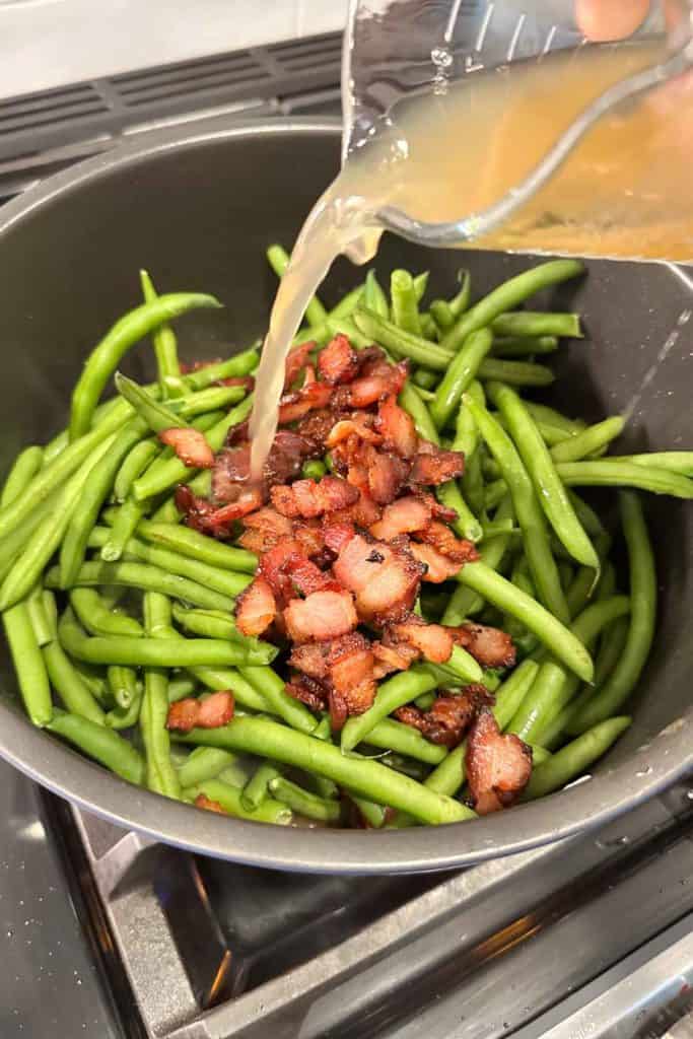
**Question:** I'm curious how long the green bean at (332, 766) is. Answer in mm. Roughly is fine.
**Answer:** roughly 98 mm

**Question:** I need the width of the green bean at (332, 766). Answer in mm. Roughly is fine.
**Answer:** roughly 11 mm

**Question:** How much jaw opening does the bacon piece at (494, 765) require? Answer in mm. Roughly is fine.
**Answer:** roughly 22 mm

**Question:** what's the real distance the bacon piece at (494, 765) to the green bean at (332, 766)
Answer in mm. Roughly is fine.
**Answer:** roughly 54 mm

